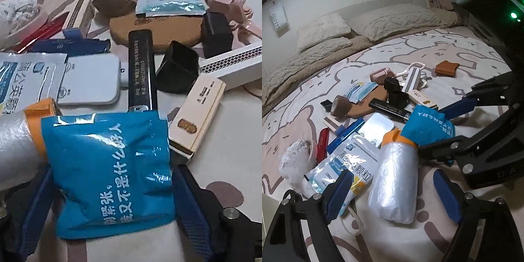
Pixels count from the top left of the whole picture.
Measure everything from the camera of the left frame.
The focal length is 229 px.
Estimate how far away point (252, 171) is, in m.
0.117
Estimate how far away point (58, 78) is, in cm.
17.4
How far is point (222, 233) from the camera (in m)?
0.066
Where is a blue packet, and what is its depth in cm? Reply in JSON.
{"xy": [112, 173], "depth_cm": 10.4}
